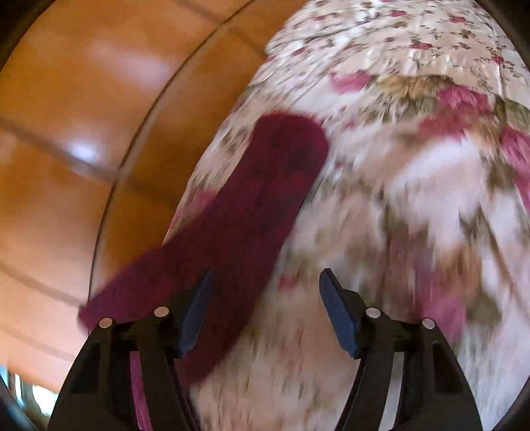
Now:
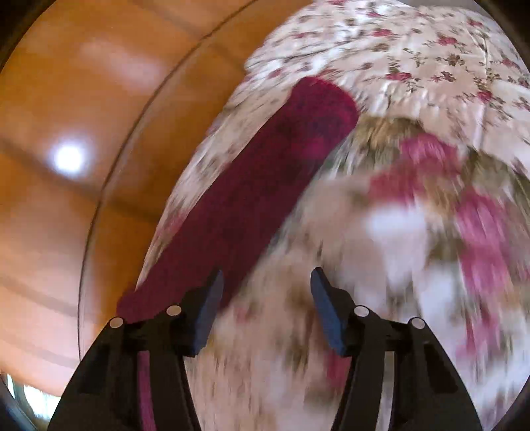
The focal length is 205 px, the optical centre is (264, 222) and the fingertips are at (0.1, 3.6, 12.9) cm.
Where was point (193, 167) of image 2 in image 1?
[217, 143]
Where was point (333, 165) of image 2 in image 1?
[377, 115]
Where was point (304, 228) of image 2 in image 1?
[357, 175]
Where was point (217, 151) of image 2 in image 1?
[244, 124]
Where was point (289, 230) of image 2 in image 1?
[339, 181]
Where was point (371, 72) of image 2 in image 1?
[396, 43]
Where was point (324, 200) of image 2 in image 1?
[375, 146]
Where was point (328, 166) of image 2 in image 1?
[371, 118]
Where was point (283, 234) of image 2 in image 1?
[332, 186]
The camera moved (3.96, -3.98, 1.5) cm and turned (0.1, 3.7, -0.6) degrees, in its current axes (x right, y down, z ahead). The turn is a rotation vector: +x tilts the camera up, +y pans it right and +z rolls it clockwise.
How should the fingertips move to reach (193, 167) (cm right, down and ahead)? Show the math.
Same point in image 1: (217, 143)
Lens distortion: too large to triangulate
Depth ≈ 32.5 cm
Right of the camera ≈ -12.1 cm
Down from the camera ≈ -9.3 cm
Offset = (right, down, depth) - fingertips = (-12.1, -9.3, 32.5) - (0.1, 3.6, 12.9) = (-12.2, -12.9, 19.6) cm
Between the fingers? no
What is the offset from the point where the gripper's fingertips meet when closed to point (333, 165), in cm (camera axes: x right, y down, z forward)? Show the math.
Same point in image 1: (377, 115)
Lens distortion: too large to triangulate
Depth ≈ 14.3 cm
Right of the camera ≈ 5.2 cm
Down from the camera ≈ -4.3 cm
Offset = (right, down, depth) - fingertips = (5.2, -4.3, 14.3) - (0.1, 3.6, 12.9) = (5.1, -7.9, 1.4) cm
Between the fingers? no
